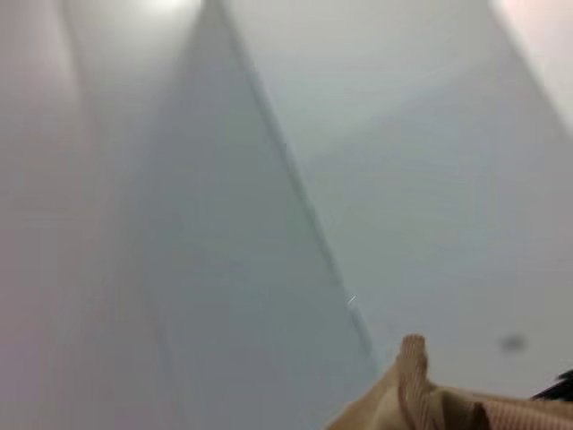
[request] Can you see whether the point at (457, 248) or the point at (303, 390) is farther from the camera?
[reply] point at (457, 248)
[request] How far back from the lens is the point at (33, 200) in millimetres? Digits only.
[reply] 512
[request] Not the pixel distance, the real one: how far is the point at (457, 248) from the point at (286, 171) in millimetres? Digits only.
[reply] 312
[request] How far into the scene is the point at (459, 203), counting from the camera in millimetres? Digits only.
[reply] 859
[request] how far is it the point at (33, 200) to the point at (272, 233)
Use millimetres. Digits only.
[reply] 392
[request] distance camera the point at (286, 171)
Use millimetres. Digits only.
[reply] 960
